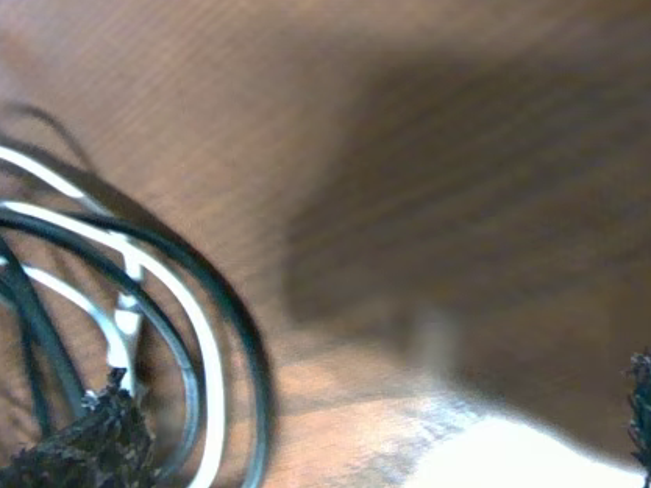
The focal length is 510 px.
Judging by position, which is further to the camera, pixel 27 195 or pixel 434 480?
pixel 27 195

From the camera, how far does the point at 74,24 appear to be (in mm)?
170

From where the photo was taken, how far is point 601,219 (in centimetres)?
9.7

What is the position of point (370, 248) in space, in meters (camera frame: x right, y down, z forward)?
(0.011, 0.001, 0.123)

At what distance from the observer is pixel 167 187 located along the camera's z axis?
0.507 ft

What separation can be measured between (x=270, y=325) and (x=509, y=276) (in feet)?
0.214

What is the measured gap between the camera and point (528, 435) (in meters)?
0.107

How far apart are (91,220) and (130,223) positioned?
0.058ft

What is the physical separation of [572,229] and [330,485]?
9.0 cm

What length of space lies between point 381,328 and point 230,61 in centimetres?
8.2

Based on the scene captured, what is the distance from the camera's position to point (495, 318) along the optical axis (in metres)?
0.109

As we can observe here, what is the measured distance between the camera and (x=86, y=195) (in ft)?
0.565

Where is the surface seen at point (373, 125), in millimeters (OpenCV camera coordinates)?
(12, -28, 120)

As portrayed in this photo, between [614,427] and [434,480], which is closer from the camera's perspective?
[614,427]

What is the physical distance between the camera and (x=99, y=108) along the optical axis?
0.167 m

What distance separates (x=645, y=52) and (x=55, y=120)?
174mm

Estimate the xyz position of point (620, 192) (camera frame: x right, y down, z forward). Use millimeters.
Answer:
(58, -10, 95)

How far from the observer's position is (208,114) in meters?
0.145

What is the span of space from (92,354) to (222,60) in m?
0.106

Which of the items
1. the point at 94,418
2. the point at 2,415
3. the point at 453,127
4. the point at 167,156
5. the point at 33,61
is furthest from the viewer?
the point at 2,415

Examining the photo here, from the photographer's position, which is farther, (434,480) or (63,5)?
(63,5)

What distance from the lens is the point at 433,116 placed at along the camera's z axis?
0.370ft

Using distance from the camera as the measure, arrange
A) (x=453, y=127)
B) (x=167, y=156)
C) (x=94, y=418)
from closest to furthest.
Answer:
(x=94, y=418) < (x=453, y=127) < (x=167, y=156)
